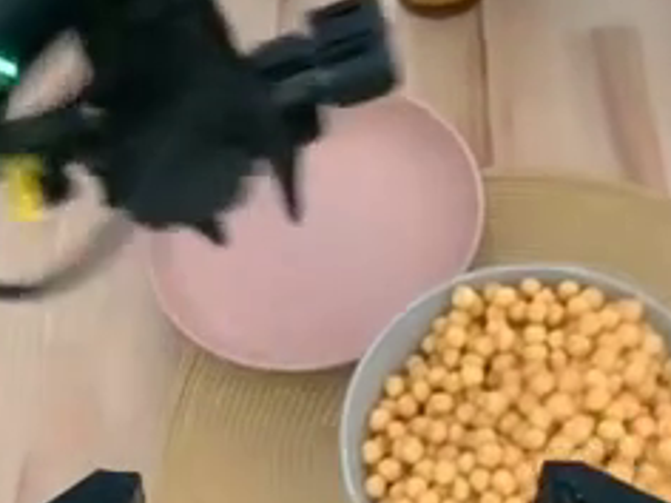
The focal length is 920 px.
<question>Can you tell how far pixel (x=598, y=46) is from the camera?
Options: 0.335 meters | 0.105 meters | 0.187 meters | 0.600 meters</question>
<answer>0.600 meters</answer>
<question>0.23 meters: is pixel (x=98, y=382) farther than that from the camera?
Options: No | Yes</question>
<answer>Yes</answer>
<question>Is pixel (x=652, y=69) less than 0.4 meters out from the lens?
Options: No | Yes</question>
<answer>No</answer>
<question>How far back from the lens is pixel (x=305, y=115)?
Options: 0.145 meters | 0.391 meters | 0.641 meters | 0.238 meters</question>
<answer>0.391 meters</answer>
